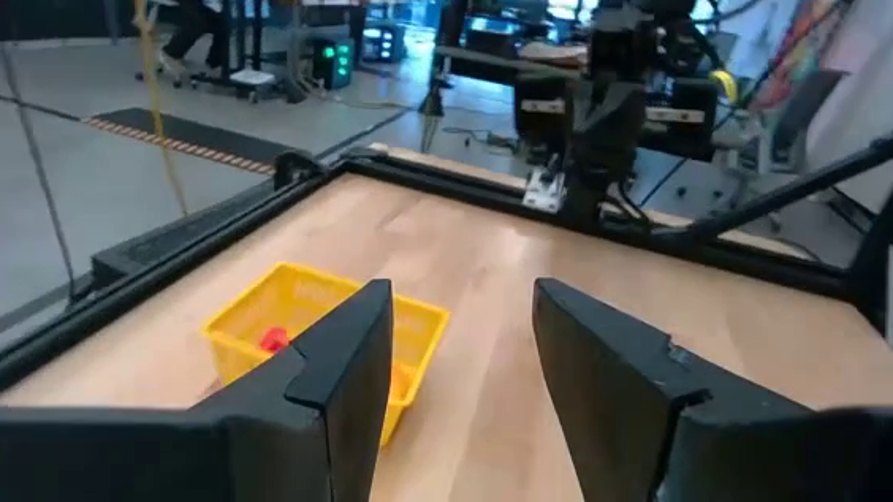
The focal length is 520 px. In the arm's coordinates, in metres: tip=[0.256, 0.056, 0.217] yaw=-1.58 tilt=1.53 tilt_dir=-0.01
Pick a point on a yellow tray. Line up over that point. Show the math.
Yellow tray: pixel (295, 295)
Spot straight below the gripper: below the image
Error right in the image ≈ -0.092 m
Error up in the image ≈ 0.283 m
Image right, in the arm's axes = (cos(yaw), sin(yaw)) = (cos(-1.58), sin(-1.58)) = (-0.009, -1.000)
Image up, in the arm's axes = (-sin(yaw), cos(yaw)) = (1.000, -0.009)
Move = error right · image right + error up · image up = -0.092 · (-0.009, -1.000) + 0.283 · (1.000, -0.009) = (0.284, 0.089) m
New position = tip + move = (0.256, 0.056) + (0.284, 0.089) = (0.540, 0.145) m
Length of the move = √(0.284² + 0.089²) = 0.298 m
Already lined up (within 0.02 m)? 0.298 ≥ 0.02, so no
